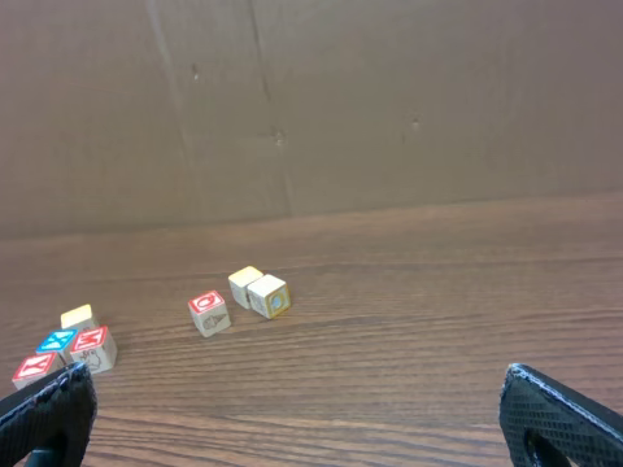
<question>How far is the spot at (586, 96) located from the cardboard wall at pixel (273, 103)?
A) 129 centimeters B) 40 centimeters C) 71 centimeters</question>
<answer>B)</answer>
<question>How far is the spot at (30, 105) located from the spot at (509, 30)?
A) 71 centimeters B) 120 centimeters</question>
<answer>A)</answer>
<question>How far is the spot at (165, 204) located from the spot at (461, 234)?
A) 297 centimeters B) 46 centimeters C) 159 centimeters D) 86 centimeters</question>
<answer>B)</answer>
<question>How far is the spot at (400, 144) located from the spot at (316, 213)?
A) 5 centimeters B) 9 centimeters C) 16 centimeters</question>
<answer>C)</answer>
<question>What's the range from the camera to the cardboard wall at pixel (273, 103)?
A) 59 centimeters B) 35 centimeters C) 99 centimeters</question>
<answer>A)</answer>
